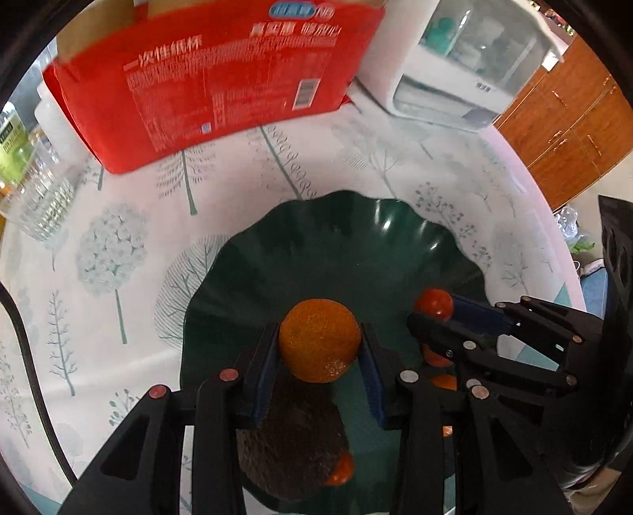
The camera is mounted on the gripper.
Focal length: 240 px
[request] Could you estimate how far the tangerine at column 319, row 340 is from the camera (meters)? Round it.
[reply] 0.10 m
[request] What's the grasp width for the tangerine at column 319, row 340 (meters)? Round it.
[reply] 0.04 m
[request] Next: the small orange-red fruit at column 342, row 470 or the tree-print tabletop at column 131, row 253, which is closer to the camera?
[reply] the small orange-red fruit
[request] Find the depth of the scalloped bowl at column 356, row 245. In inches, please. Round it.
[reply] 7 in
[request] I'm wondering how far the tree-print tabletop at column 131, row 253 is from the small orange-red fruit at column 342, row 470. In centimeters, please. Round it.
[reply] 22 cm
